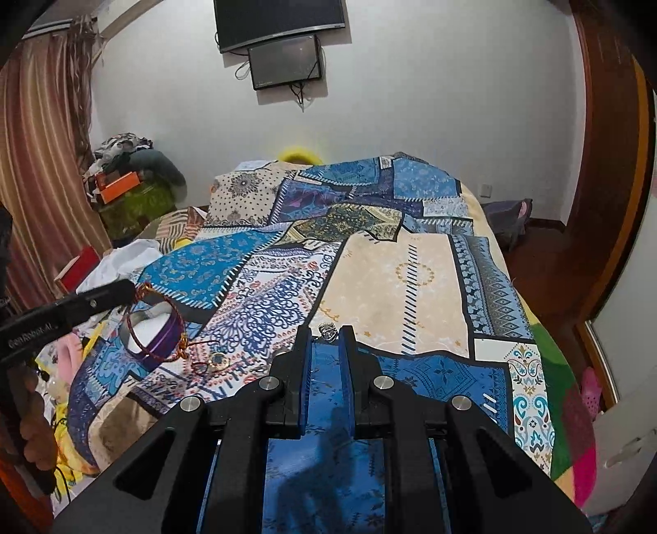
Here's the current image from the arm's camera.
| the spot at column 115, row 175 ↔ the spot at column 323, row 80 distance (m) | 1.399 |
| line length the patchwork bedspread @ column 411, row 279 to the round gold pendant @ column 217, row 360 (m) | 0.249 |
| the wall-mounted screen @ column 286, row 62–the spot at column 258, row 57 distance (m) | 0.164 |
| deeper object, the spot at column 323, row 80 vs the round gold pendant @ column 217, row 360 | spot at column 323, row 80 |
